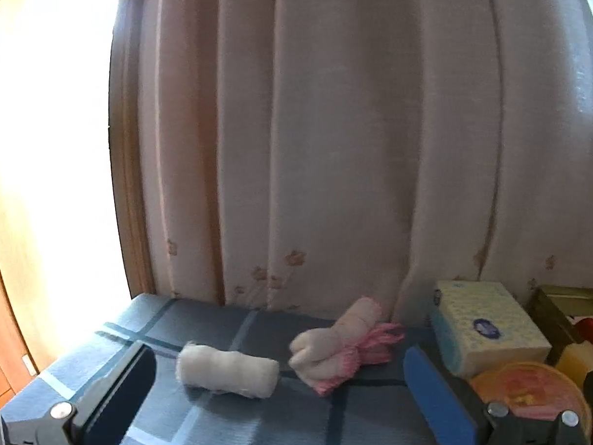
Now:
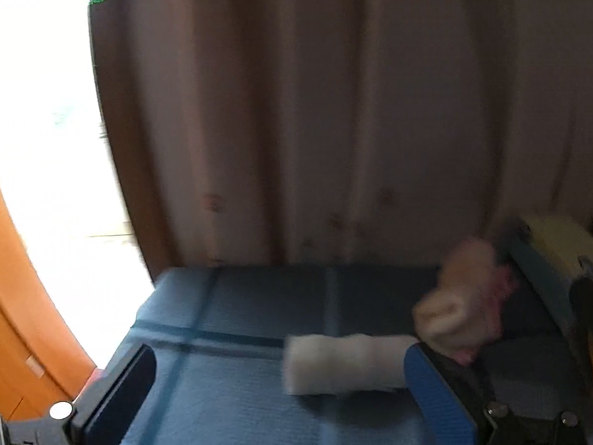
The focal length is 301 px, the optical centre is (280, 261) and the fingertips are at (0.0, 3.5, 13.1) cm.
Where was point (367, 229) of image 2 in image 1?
[284, 283]
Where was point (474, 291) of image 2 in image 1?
[328, 334]
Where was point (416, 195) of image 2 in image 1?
[325, 258]
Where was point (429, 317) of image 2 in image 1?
[296, 351]
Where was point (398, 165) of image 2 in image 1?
[306, 232]
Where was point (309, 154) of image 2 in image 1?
[236, 219]
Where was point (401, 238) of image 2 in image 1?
[315, 294]
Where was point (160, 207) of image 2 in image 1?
[144, 246]
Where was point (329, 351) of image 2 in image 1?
[207, 356]
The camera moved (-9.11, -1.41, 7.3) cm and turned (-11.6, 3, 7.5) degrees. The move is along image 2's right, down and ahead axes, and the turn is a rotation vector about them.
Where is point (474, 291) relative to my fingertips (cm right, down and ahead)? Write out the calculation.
Same point in image 1: (328, 334)
Lens distortion: too large to triangulate
Estimated depth ≈ 16.5 cm
Right of the camera ≈ 12.6 cm
Down from the camera ≈ 1.9 cm
From the fingertips = (right, down, depth) − fingertips = (12.6, 1.9, 16.5) − (0.0, 3.5, 13.1) = (12.6, -1.6, 3.4) cm
Between the fingers? no
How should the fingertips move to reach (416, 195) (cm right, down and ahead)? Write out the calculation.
Same point in image 1: (325, 258)
Lens distortion: too large to triangulate
Estimated depth ≈ 23.0 cm
Right of the camera ≈ 11.5 cm
Down from the camera ≈ -5.5 cm
From the fingertips = (right, down, depth) − fingertips = (11.5, -5.5, 23.0) − (0.0, 3.5, 13.1) = (11.5, -9.0, 9.9) cm
Between the fingers? no
